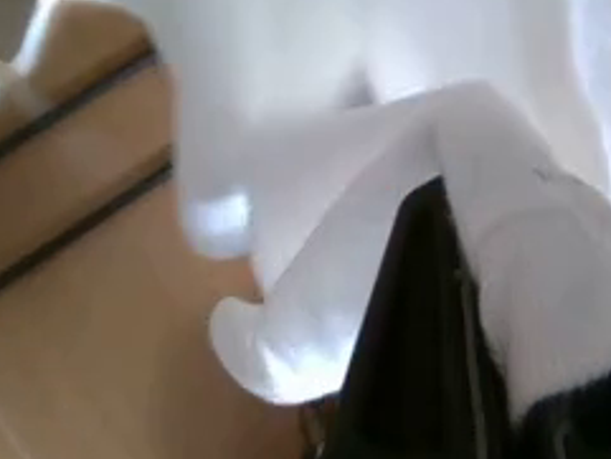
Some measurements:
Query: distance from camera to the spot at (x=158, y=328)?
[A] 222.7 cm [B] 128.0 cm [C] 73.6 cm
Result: B
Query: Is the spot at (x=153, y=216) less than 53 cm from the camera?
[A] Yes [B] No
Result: B
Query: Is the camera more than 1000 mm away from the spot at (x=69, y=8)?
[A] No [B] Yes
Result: B
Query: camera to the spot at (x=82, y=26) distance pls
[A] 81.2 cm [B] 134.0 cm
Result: B
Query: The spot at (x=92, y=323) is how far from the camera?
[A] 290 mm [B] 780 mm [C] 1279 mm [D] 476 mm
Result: C
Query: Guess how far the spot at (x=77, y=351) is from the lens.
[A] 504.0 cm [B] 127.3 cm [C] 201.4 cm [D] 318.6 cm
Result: B
